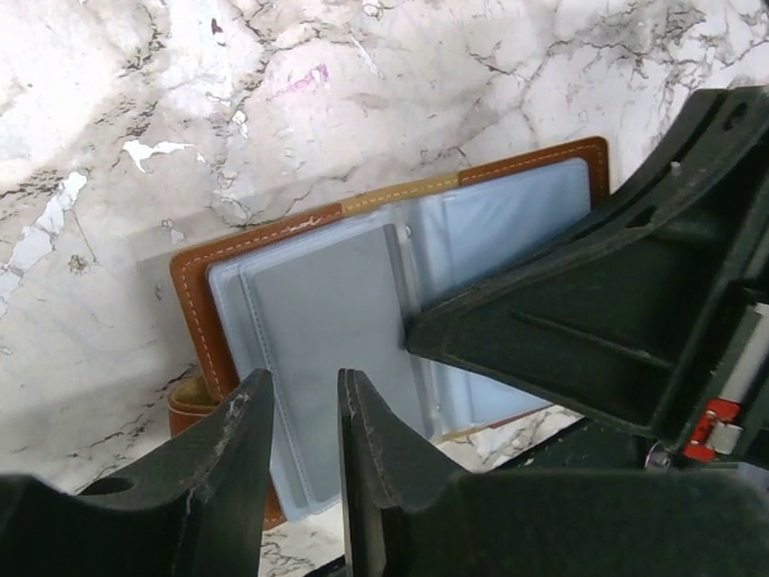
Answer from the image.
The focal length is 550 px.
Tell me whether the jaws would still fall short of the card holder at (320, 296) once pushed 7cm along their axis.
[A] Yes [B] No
B
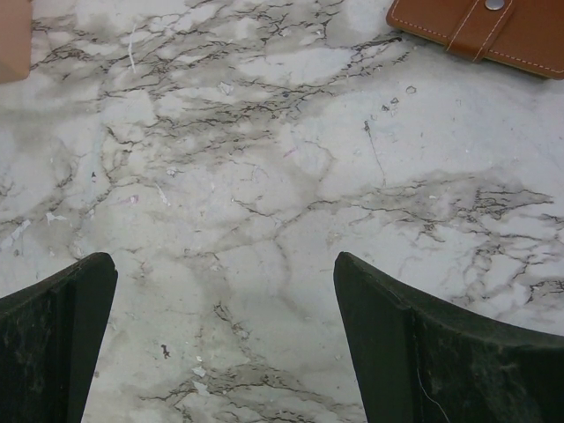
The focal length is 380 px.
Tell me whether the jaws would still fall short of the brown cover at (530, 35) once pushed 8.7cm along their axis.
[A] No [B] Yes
B
